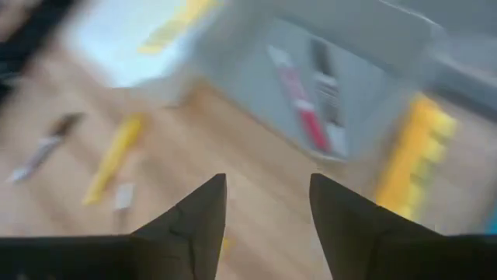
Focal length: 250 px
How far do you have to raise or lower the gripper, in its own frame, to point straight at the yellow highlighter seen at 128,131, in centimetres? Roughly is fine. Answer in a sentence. You'd move 5 cm down.
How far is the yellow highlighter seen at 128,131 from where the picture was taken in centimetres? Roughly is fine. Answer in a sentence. The depth is 33 cm.
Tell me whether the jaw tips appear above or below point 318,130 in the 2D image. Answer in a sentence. In the 2D image, the jaw tips are below point 318,130.
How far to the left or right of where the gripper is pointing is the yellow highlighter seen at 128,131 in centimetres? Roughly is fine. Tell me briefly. Best guess: 17 cm to the left.
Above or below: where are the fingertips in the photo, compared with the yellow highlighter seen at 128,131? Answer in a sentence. The fingertips appear below the yellow highlighter seen at 128,131 in the photo.
